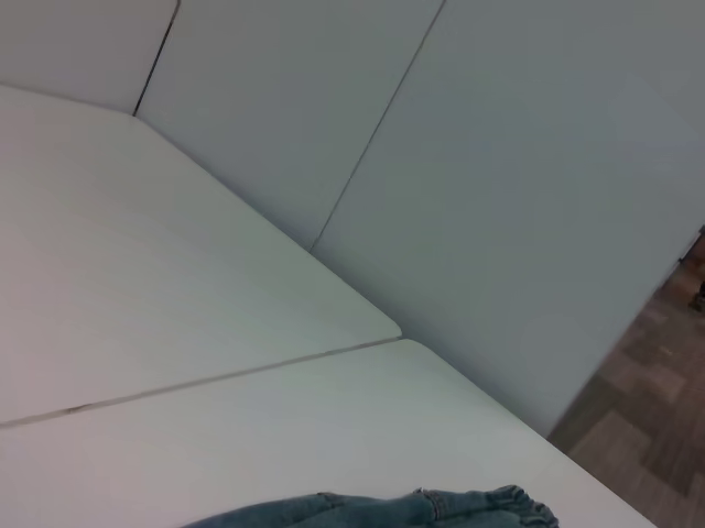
the spot at (655, 334) z distance from camera (inches) = 161.1
the spot at (314, 62) depth (from camera) (inches) = 34.2
the spot at (381, 135) distance from the spot at (660, 370) (inches) = 122.3
camera range to the spot at (691, 485) (inches) = 92.0
farther-by the spot at (660, 370) vs the spot at (381, 135) (inches) = 102.5
the spot at (474, 240) distance from viewpoint (inches) = 30.7
viewer distance to the spot at (373, 418) (inches) = 22.7
measured distance the spot at (373, 418) to the spot at (655, 334) (inches) = 156.8
